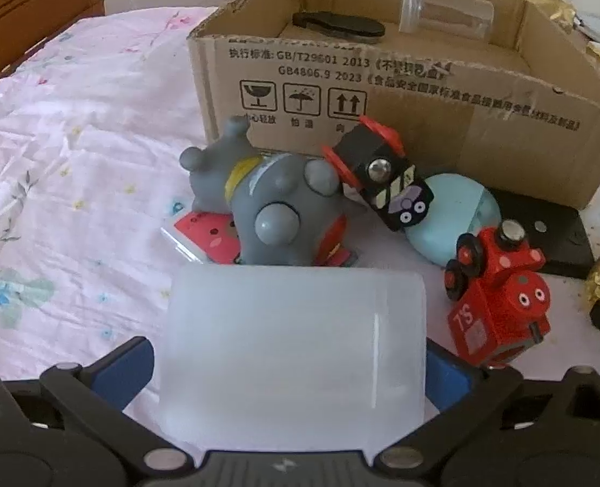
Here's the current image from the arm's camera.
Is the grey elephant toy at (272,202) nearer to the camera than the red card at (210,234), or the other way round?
grey elephant toy
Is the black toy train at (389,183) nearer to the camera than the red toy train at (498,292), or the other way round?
red toy train
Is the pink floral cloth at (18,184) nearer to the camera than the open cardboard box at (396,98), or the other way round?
open cardboard box
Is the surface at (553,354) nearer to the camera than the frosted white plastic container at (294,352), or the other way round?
frosted white plastic container at (294,352)
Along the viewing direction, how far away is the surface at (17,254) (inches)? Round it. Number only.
7
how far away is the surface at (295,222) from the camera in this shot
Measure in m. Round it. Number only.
0.15
